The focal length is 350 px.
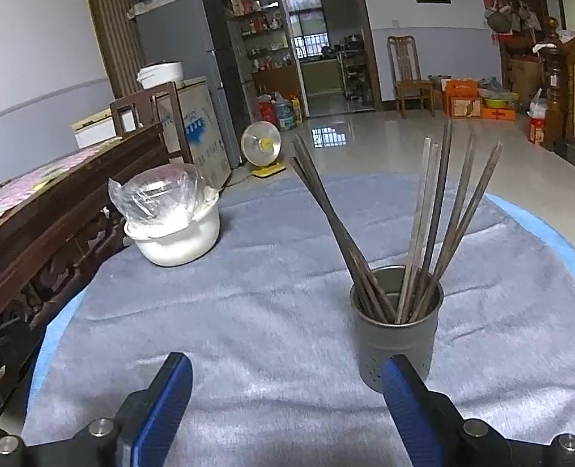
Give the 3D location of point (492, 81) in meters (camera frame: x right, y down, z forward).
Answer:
(2.733, -2.103, 3.786)

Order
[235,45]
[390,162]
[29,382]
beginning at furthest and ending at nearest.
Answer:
[235,45], [390,162], [29,382]

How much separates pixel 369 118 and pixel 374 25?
1333 mm

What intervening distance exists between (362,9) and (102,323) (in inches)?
186.09

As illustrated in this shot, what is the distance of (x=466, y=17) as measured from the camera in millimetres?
3610

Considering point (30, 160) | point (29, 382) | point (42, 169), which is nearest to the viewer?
point (29, 382)

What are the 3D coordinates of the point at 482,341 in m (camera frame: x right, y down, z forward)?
(0.222, 0.118, 0.337)

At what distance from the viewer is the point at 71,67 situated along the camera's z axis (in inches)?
71.39

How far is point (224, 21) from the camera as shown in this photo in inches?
116.97

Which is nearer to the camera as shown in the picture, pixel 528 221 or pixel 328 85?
pixel 528 221

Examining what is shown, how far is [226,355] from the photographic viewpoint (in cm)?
39.5

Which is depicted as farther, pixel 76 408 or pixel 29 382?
pixel 29 382

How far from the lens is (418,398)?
0.087 meters

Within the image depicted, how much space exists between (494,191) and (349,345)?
2075 millimetres

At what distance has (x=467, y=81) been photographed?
3.643 meters

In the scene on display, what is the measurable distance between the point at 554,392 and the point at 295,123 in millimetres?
4438

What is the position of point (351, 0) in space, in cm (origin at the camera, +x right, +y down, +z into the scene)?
(88.2, -325.3, 400.2)

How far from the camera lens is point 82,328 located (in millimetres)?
489

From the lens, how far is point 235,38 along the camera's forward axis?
134.95 inches

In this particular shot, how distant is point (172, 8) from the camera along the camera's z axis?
8.031 ft

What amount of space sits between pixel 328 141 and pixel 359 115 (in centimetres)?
123.3

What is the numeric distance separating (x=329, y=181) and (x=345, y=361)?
525 mm

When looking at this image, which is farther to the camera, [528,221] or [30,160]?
[30,160]
